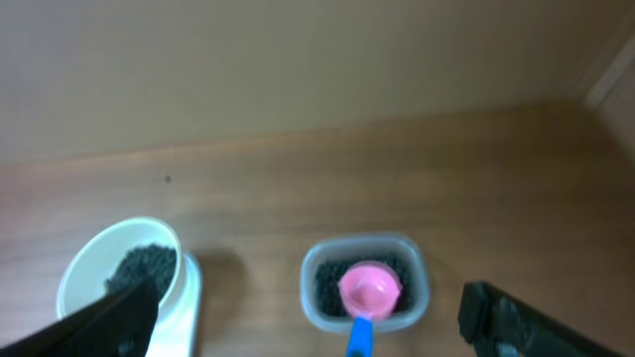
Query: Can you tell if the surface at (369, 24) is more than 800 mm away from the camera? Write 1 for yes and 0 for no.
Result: 0
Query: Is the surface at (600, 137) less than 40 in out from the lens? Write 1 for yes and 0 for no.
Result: 1
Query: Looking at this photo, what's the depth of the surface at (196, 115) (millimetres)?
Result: It's about 647 mm away.
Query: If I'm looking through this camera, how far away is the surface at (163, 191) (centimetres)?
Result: It's 64.0 cm away.
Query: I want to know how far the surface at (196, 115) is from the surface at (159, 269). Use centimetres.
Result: My estimate is 31.0 cm.
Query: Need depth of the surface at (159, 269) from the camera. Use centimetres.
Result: The depth is 48.4 cm.
